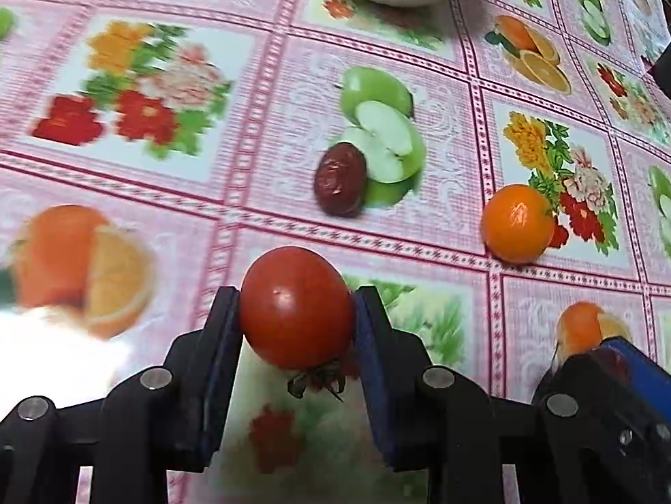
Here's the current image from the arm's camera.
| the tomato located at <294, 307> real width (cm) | 3.0 |
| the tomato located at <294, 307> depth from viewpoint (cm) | 10.4 |
